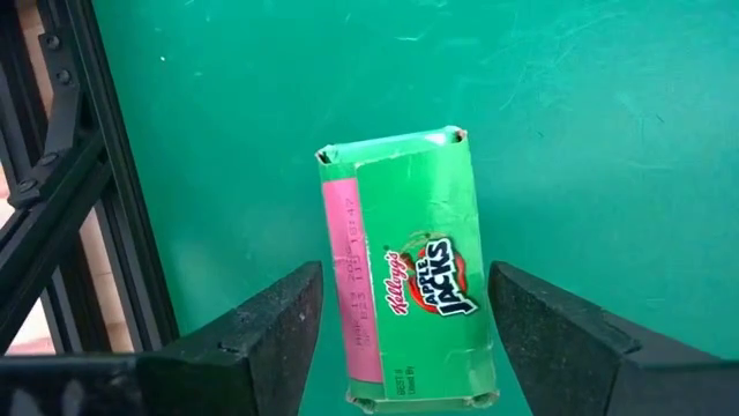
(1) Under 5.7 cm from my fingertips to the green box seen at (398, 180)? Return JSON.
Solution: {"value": true}
